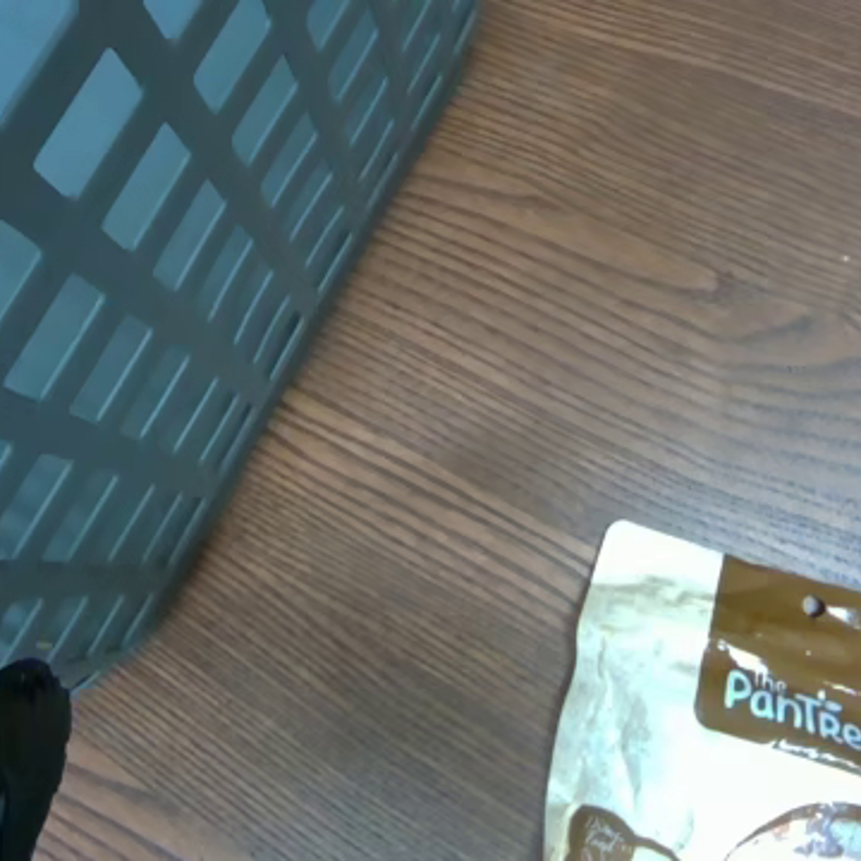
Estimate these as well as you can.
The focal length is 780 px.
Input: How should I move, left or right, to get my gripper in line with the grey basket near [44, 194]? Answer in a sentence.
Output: In the photo, the grey basket is found to the left of the gripper.
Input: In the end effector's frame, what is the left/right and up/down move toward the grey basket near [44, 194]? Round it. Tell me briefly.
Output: You'd move 8 centimetres to the left and 5 centimetres up.
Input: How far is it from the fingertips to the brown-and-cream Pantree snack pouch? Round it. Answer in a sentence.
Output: The gap between the jaw tips and the brown-and-cream Pantree snack pouch is about 20 centimetres.
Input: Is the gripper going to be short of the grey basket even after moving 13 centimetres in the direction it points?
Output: No
